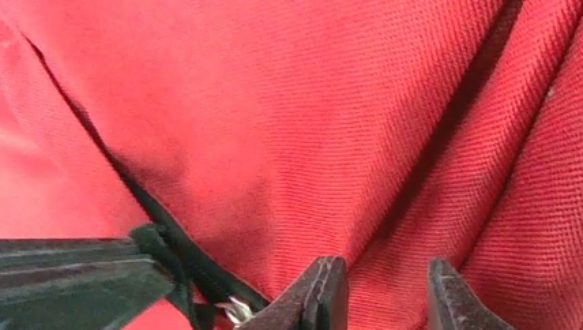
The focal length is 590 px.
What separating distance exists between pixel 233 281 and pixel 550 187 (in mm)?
107

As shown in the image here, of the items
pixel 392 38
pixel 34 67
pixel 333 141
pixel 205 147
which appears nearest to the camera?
pixel 392 38

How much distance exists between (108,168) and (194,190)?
0.092 feet

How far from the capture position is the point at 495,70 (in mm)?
120

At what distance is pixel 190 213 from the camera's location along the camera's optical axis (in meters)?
0.192

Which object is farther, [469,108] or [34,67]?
[34,67]

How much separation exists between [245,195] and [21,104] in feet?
0.285

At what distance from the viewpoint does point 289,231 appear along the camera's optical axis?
17.3 cm

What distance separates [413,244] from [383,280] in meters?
0.018

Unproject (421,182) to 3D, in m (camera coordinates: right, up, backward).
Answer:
(0.033, -0.004, -0.147)

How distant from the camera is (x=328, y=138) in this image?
150 mm

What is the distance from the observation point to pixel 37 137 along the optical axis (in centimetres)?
21.2

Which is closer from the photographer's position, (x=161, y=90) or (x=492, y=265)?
(x=492, y=265)

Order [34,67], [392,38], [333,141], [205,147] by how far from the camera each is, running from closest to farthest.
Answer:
1. [392,38]
2. [333,141]
3. [205,147]
4. [34,67]

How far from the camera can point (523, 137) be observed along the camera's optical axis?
0.121 m

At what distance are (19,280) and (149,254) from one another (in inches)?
1.20

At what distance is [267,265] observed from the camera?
0.184 m

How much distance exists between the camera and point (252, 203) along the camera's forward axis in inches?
7.01

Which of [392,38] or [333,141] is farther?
[333,141]

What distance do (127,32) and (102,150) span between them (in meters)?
0.039

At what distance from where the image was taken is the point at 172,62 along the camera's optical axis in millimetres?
179

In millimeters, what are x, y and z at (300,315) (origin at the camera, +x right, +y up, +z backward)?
(2, -26, -103)

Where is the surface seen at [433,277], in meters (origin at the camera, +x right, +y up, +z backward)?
(0.031, -0.024, -0.125)
